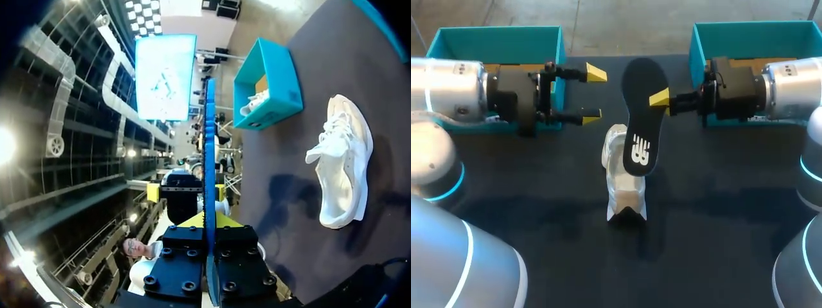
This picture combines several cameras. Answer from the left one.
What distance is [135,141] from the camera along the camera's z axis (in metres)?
5.858

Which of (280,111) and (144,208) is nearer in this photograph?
(280,111)

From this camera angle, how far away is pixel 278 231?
453 millimetres

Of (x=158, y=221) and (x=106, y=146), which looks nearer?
(x=106, y=146)

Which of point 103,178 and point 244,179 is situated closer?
point 244,179

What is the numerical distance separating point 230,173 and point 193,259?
349.3 cm

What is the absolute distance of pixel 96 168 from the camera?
3.555m

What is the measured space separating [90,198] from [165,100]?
12.272 ft

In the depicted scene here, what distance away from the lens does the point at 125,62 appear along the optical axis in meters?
3.873

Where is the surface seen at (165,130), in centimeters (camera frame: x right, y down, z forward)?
(-192.2, -114.1, 668.5)

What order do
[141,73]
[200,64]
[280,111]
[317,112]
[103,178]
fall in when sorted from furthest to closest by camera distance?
[200,64]
[103,178]
[141,73]
[280,111]
[317,112]

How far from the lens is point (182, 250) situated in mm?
66

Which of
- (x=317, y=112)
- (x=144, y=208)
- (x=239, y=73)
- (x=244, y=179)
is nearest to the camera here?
(x=317, y=112)

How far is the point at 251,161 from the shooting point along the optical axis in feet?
2.614

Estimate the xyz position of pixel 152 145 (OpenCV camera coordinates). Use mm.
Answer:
(-2547, -425, 6598)

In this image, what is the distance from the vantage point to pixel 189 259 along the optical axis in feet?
0.195

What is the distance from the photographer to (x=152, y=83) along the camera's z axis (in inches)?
53.85

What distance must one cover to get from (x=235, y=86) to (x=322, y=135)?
63.0 centimetres

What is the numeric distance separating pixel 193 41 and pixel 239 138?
2.514 m

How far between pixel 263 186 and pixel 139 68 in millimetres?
1603

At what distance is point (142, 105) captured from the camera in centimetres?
153.3

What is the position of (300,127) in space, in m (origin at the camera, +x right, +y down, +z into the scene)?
(0.318, -0.094, 0.397)

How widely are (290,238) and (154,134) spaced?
6.946 meters
